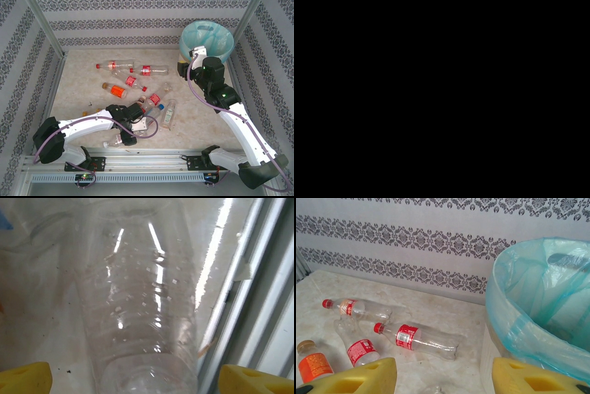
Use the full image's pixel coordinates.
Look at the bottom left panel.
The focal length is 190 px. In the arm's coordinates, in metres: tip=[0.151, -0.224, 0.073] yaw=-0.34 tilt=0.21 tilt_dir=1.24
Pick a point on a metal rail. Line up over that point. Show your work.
Metal rail: at (255, 296)
Where the gripper would land: (135, 342)
Offset right in the picture ≈ 0.093 m
Offset up in the picture ≈ 0.025 m
Picture right, in the arm's axes = (cos(yaw), sin(yaw)) = (cos(-0.34), sin(-0.34)) = (0.943, -0.333)
Picture up, in the arm's axes = (-sin(yaw), cos(yaw)) = (0.333, 0.943)
Move = offset right × picture right + offset up × picture up = 0.093 × (0.943, -0.333) + 0.025 × (0.333, 0.943) = (0.096, -0.007) m
New position = tip + move = (0.151, -0.224) + (0.096, -0.007) = (0.247, -0.231) m
Distance to move = √(0.096² + (-0.007)²) = 0.096 m
Lined up already (within 0.02 m)? 0.096 ≥ 0.02, so no
